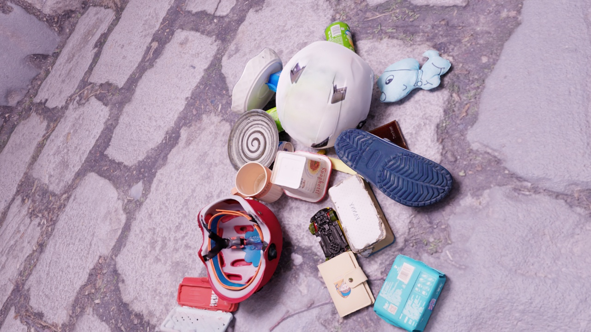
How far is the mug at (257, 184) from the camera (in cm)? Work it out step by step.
Opposite edges: (235, 177), (283, 191)
Actual size ≈ 12.1 cm
Apparent size = √((283 − 235)² + (191 − 177)²) = 50 px
Focal length ≈ 420 px
Depth = focal length × actual size / apparent size = 420 × 12.1 / 50 = 101.6 cm
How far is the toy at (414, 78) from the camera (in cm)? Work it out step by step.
Opposite edges: (378, 87), (450, 61)
Actual size ≈ 17.7 cm
Apparent size = √((450 − 378)² + (87 − 61)²) = 77 px
Depth = focal length × actual size / apparent size = 420 × 17.7 / 77 = 96.5 cm
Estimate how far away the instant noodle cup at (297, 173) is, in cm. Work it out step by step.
Opposite edges: (272, 168), (329, 181)
Actual size ≈ 13.4 cm
Apparent size = √((329 − 272)² + (181 − 168)²) = 58 px
Depth = focal length × actual size / apparent size = 420 × 13.4 / 58 = 97.0 cm
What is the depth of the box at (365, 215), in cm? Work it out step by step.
Opposite edges: (342, 181), (377, 251)
Actual size ≈ 17.0 cm
Apparent size = √((377 − 342)² + (251 − 181)²) = 78 px
Depth = focal length × actual size / apparent size = 420 × 17.0 / 78 = 91.5 cm
